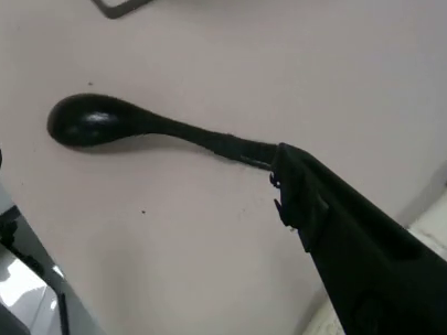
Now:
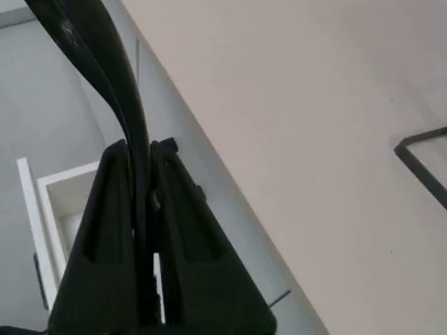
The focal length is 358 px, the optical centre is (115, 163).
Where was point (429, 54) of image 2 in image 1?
out of view
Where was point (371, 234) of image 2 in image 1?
out of view
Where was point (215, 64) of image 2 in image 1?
out of view
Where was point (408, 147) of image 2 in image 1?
out of view
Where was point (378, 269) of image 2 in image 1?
out of view
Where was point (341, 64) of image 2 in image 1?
out of view
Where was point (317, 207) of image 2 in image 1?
out of view
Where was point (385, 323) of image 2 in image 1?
out of view
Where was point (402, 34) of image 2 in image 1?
out of view
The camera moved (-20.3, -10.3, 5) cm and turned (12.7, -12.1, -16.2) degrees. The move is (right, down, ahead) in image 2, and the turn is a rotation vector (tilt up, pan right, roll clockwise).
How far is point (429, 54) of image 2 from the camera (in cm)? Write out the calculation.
Match in image 1: out of view, so can't triangulate
Depth by eye ≈ 33.9 cm
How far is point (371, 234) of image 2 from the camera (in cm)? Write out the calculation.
Match in image 1: out of view, so can't triangulate
Depth by eye ≈ 25.2 cm
